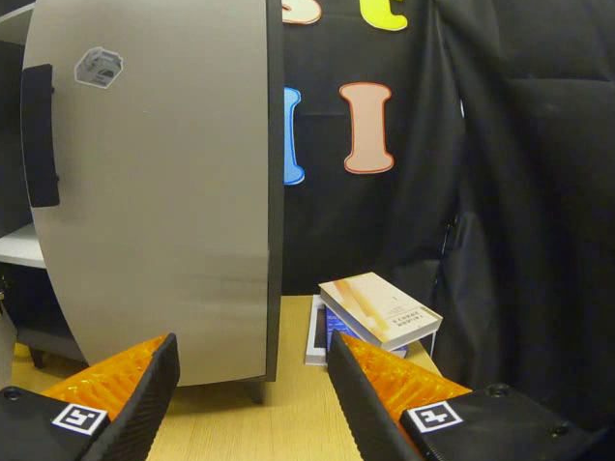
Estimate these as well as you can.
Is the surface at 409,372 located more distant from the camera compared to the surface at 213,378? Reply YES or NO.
NO

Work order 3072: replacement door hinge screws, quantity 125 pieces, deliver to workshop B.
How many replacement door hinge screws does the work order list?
125 pieces

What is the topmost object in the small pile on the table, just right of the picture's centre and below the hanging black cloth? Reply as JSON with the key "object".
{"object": "book"}

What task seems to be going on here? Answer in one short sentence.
The gripper seems to be opening or closing the door of a small fridge-like cabinet, or about to pick something up.

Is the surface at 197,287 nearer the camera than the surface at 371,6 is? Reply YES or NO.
YES

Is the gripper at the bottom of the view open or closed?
It is open.

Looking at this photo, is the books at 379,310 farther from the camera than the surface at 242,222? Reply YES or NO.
YES

